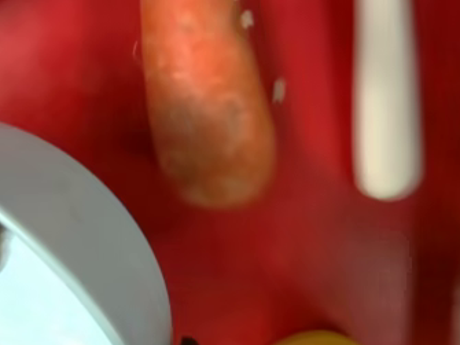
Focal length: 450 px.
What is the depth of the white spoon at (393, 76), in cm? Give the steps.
Real size ≈ 2.2 cm
Edge pixels: (353, 76), (418, 76)
Size in the image = 418 - 353 = 65 px
Depth = focal length × real size / size in the image = 450 × 2.2 / 65 = 15.2 cm
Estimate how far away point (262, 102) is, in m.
0.13
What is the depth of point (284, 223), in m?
0.17
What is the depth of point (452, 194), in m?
0.16
